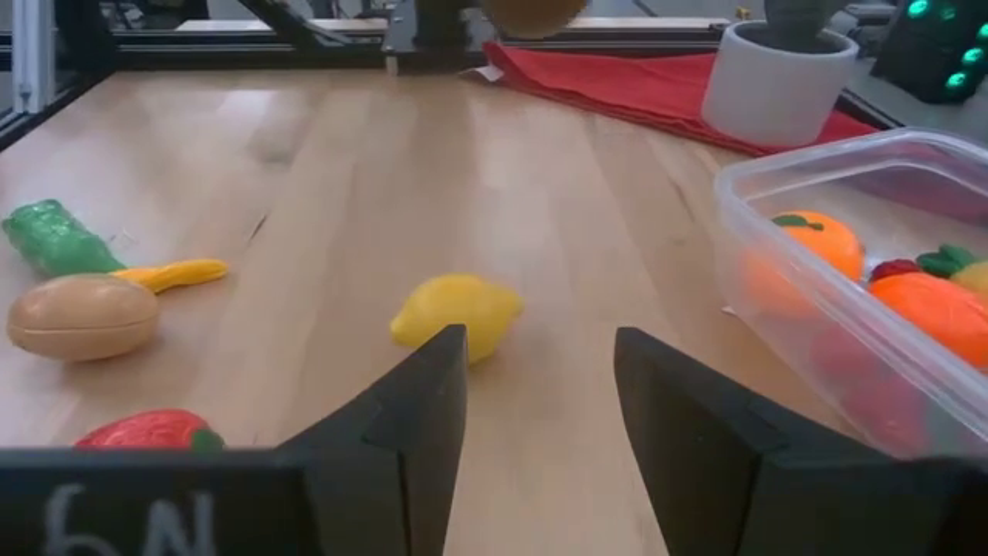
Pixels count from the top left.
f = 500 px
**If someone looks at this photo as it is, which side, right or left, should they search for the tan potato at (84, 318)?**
Left.

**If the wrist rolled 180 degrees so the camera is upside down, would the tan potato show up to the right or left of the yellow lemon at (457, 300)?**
Right.

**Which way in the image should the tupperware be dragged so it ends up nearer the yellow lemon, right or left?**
Left.

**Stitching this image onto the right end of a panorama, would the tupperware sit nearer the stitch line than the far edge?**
No.

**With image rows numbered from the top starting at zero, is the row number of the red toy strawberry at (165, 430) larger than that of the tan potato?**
Yes.

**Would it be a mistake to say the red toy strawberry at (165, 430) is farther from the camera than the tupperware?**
Yes.

